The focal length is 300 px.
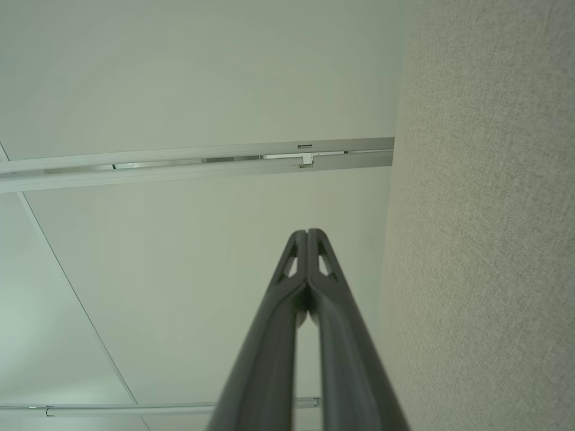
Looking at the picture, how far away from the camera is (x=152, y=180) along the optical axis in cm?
68.1

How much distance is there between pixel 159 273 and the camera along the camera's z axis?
2.625 ft

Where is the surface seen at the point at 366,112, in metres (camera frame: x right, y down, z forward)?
(0.175, -0.227, 0.642)

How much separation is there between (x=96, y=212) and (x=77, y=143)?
0.17 meters

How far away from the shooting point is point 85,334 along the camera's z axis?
0.88 metres

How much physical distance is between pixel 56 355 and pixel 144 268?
47.2cm

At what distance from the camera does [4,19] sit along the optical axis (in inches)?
20.05

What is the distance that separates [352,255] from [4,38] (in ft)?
2.84

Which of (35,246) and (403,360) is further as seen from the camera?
(35,246)

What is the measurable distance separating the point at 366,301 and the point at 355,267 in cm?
13.5

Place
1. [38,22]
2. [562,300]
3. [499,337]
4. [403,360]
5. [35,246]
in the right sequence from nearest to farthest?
1. [562,300]
2. [499,337]
3. [403,360]
4. [38,22]
5. [35,246]

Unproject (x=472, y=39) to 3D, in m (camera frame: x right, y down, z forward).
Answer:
(0.127, -0.121, 0.194)

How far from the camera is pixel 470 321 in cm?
21.0

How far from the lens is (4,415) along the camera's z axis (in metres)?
1.06

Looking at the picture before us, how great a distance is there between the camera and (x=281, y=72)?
0.60 m

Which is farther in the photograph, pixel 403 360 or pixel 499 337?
pixel 403 360

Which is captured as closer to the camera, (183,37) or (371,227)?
(183,37)

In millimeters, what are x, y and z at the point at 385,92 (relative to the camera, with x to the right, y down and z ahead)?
(210, -263, 623)

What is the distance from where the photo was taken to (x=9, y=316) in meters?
0.84

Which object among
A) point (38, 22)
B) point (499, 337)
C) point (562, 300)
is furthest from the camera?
point (38, 22)

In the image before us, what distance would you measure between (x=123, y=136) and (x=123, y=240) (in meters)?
0.27

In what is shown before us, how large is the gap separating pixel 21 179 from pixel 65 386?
771mm

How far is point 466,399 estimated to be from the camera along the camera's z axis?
0.716ft
